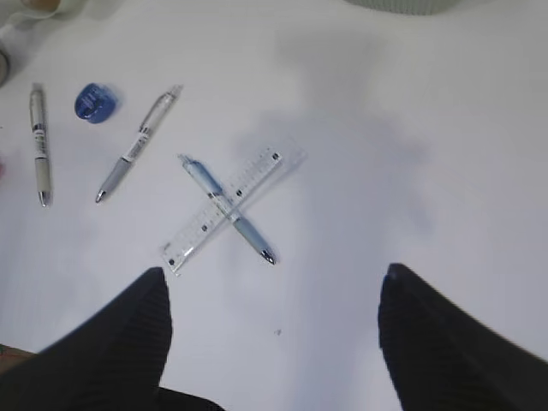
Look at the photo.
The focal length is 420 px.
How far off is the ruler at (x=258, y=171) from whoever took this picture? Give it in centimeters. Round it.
I'd estimate 39 cm.

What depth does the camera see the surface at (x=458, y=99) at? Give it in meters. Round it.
I'd say 0.37 m.

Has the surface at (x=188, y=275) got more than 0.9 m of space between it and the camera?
no

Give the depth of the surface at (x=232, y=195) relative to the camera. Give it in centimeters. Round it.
I'd estimate 40 cm.

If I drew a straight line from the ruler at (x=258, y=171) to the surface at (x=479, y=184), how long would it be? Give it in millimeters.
I'd say 192 mm.

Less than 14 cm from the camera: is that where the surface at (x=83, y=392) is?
yes

